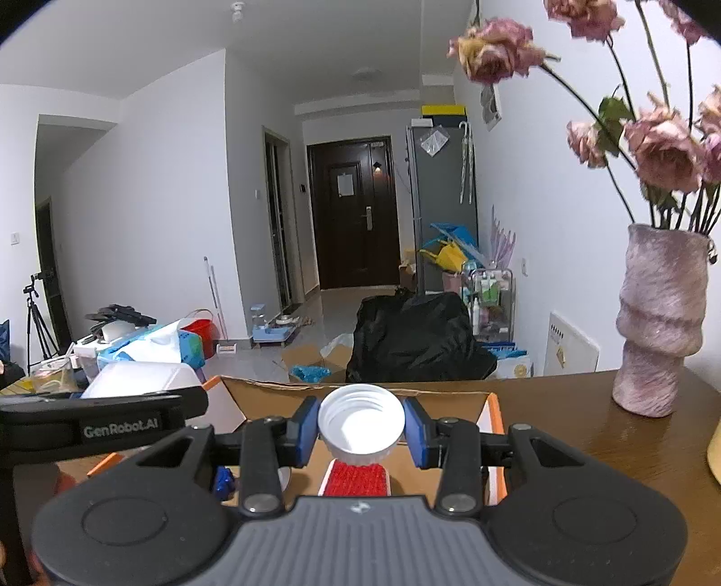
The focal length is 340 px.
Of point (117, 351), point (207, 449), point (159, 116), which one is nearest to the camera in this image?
point (207, 449)

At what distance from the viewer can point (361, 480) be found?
249 mm

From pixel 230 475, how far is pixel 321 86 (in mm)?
4323

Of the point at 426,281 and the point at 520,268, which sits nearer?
the point at 520,268

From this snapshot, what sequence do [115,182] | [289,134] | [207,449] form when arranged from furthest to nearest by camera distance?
[289,134] > [115,182] > [207,449]

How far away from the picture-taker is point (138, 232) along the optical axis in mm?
2525

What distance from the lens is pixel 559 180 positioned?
1.045m

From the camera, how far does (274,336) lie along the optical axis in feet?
9.151

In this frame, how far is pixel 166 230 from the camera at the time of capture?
250.0 centimetres

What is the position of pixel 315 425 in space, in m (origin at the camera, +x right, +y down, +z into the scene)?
(-0.017, 0.036, 0.118)

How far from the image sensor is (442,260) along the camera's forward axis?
98.85 inches

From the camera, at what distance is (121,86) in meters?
1.935

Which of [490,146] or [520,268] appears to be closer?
[520,268]

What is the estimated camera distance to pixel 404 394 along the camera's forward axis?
338 mm

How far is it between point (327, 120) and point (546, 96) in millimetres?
3822

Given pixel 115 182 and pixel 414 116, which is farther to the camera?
pixel 414 116

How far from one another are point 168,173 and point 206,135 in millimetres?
478

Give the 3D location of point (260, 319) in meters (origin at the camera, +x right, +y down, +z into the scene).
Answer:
(-0.884, -0.055, 2.851)

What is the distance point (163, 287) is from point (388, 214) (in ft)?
9.829

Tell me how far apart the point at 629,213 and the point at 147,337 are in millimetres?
655

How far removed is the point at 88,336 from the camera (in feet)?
1.418

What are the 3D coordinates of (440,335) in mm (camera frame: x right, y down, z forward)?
(335, 40, 1398)

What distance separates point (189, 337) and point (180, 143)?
275.8cm
